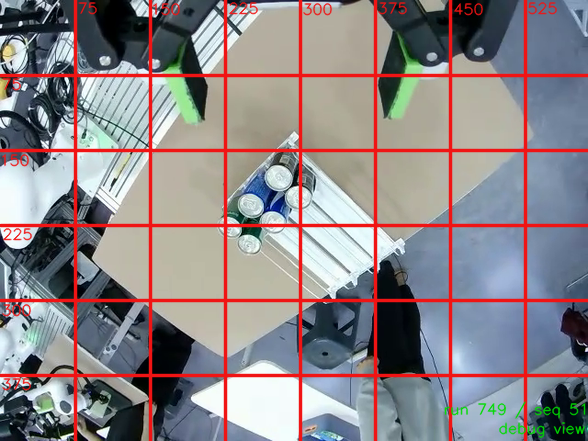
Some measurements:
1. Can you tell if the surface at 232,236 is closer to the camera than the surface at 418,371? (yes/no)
yes
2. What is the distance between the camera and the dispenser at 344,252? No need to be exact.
812 mm
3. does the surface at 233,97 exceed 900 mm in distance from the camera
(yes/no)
no
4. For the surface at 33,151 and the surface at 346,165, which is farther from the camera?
the surface at 33,151
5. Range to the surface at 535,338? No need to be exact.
2061 mm
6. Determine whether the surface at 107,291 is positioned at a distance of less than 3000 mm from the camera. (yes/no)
yes
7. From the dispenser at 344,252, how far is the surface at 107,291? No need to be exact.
2259 mm
